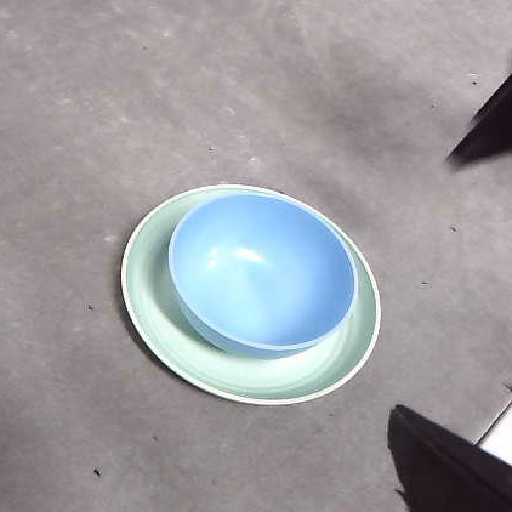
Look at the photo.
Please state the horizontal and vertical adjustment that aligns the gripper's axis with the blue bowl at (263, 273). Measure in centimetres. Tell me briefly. You'd move 6.1 cm right and 7.4 cm down.
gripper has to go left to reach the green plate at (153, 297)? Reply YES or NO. YES
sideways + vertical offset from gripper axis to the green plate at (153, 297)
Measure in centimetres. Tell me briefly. Move the gripper 2.8 cm left and 8.0 cm down.
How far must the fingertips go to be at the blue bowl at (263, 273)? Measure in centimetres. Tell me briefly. Around 33.9 cm to the blue bowl at (263, 273).
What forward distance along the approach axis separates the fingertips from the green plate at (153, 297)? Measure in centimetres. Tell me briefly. Around 28.5 cm forward.
